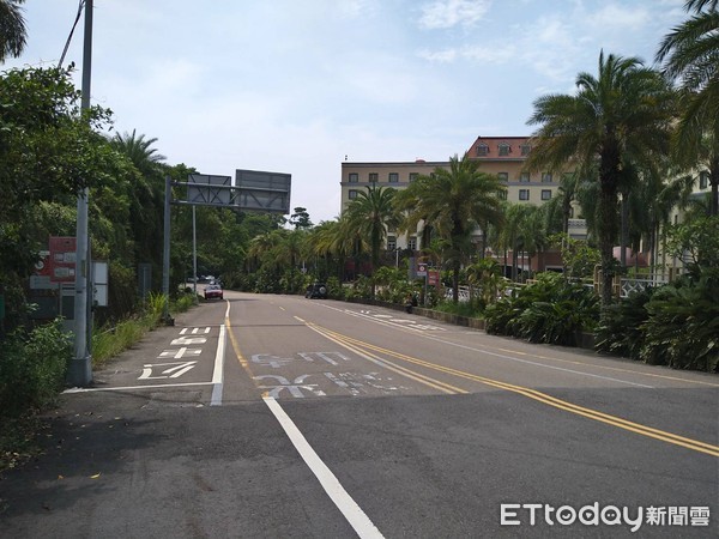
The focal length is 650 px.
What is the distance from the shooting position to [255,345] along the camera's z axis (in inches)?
783

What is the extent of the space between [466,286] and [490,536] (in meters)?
37.2

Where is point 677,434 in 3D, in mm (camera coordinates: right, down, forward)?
(3825, 1981, 7797)

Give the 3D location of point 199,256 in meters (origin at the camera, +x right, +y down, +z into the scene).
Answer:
(-19.50, -1.53, 79.06)

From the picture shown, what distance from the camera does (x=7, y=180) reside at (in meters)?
7.88

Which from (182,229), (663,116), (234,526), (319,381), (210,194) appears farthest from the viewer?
(182,229)

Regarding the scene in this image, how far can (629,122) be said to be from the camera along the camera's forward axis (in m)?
20.7

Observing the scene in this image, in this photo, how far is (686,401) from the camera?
10.1 meters

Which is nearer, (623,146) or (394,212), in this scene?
(623,146)

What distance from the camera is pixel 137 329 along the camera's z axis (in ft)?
72.1

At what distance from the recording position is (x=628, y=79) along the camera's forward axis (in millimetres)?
20938

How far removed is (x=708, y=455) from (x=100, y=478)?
20.3ft

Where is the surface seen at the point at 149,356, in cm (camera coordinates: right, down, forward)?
(-571, 236, 1759)

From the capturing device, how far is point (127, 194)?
35688mm

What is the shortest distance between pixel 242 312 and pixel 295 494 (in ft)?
116

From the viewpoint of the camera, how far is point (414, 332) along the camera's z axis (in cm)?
2703

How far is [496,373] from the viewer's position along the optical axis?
13.6 m

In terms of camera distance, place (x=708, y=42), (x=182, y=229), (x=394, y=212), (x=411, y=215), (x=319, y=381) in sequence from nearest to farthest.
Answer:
(x=319, y=381) → (x=708, y=42) → (x=411, y=215) → (x=394, y=212) → (x=182, y=229)

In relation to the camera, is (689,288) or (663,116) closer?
(689,288)

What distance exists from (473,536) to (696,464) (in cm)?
309

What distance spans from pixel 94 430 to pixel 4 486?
232 centimetres

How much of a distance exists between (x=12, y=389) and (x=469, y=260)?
1197 inches

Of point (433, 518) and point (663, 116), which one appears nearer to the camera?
point (433, 518)
